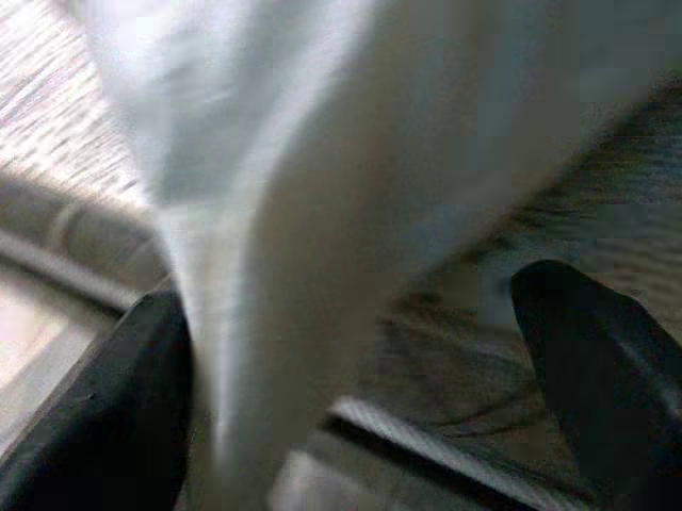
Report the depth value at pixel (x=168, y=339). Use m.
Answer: 0.07 m.
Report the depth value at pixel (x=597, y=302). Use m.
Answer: 0.07 m.
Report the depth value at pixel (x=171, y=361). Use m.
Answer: 0.07 m.
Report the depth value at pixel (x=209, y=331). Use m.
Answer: 0.07 m.
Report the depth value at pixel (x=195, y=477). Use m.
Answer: 0.07 m.
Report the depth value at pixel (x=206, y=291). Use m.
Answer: 0.07 m.
